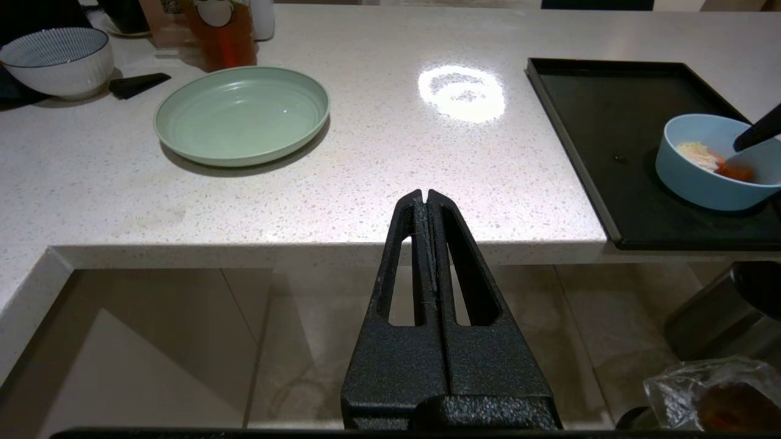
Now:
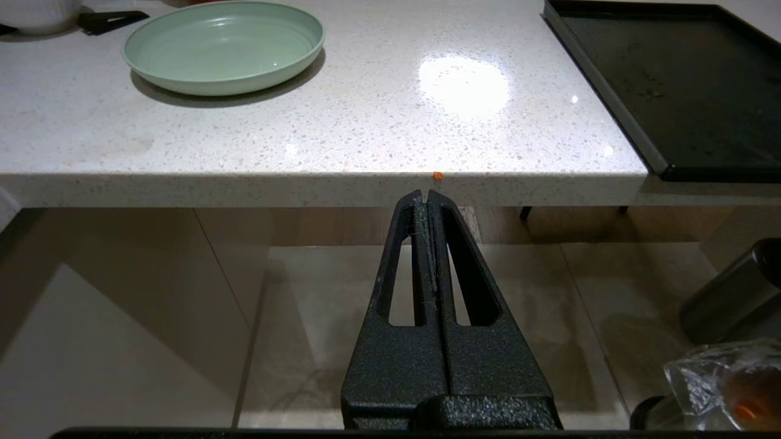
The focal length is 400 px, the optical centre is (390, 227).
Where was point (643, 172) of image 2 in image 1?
[602, 239]
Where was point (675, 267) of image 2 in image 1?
[662, 281]
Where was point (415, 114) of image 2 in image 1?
[409, 181]
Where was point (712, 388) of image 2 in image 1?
[687, 402]
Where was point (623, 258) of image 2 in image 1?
[612, 271]
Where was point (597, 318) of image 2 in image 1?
[586, 331]
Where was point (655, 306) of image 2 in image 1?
[642, 319]
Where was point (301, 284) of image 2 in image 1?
[303, 298]
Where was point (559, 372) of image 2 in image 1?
[549, 384]
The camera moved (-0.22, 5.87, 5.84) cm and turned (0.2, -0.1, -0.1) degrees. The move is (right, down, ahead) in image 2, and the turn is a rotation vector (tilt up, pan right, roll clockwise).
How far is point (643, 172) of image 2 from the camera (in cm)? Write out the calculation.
Same point in image 1: (602, 239)
Lens distortion: small
Without the rotation = (602, 239) rotated by (-0.2, 0.1, 0.1) degrees = (603, 241)
Disparity in y = 241 - 172 = 69 px
Pixels from centre = 241 - 227 = 14 px
Depth = (focal length * move down - pixels from centre * move ahead) / disparity = (400 * 5.87 - 14 * 5.84) / 69 = (2348 - 81.76) / 69 = 2266.24 / 69 = 32.8 cm
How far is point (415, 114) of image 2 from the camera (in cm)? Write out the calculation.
Same point in image 1: (409, 181)
Lens distortion: small
Without the rotation = (409, 181) rotated by (-0.2, 0.1, 0.1) degrees = (410, 182)
Disparity in y = 182 - 114 = 68 px
Pixels from centre = 182 - 227 = -45 px
Depth = (focal length * move down - pixels from centre * move ahead) / disparity = (400 * 5.87 - (-45) * 5.84) / 68 = (2348 - (-262.8)) / 68 = 2610.8 / 68 = 38.4 cm
